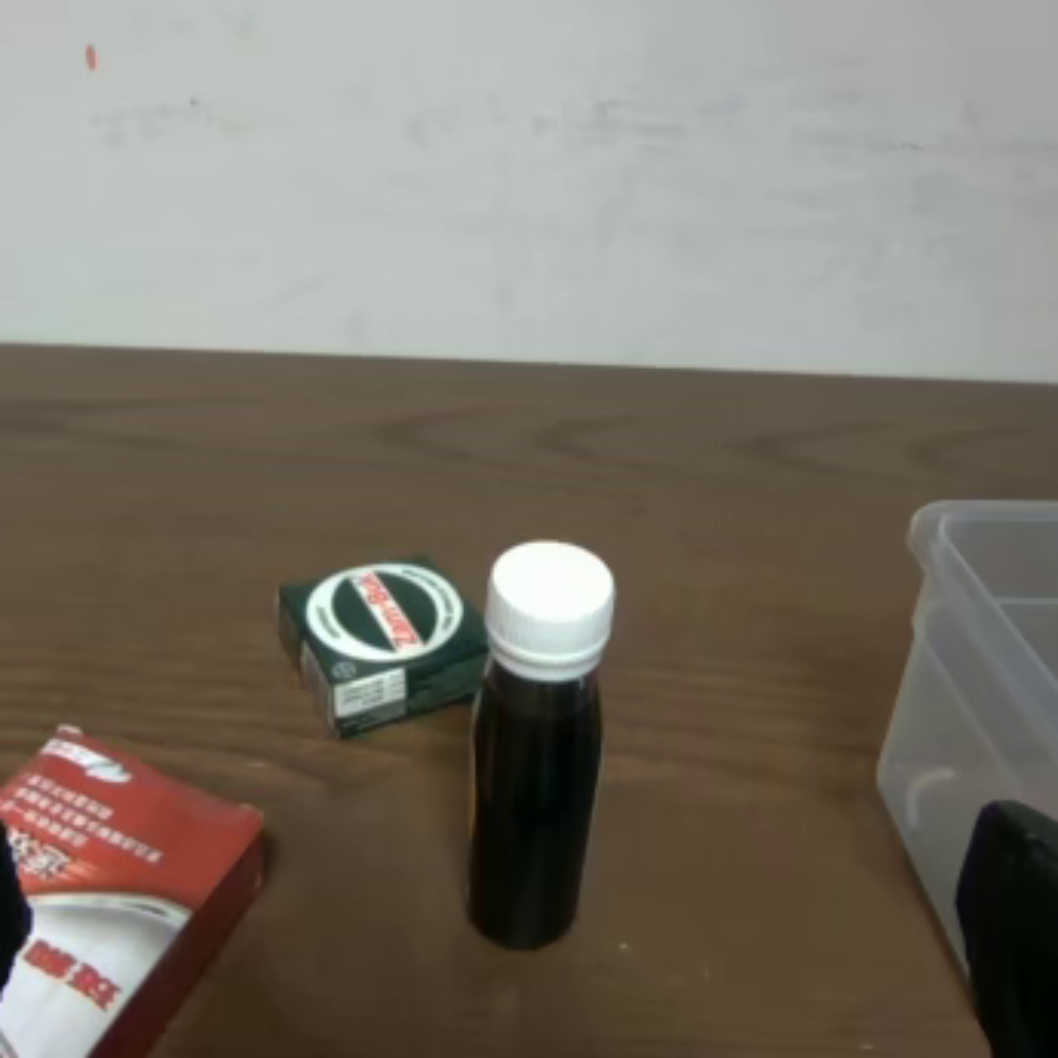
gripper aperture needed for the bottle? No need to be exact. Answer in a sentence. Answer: In reality, the bottle is 3 cm wide.
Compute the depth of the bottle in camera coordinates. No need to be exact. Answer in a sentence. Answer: The depth of the bottle is 23 cm.
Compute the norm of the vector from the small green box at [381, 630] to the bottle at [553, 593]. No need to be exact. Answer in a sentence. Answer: Taking depth into account, the small green box at [381, 630] and the bottle at [553, 593] are 13 cm apart.
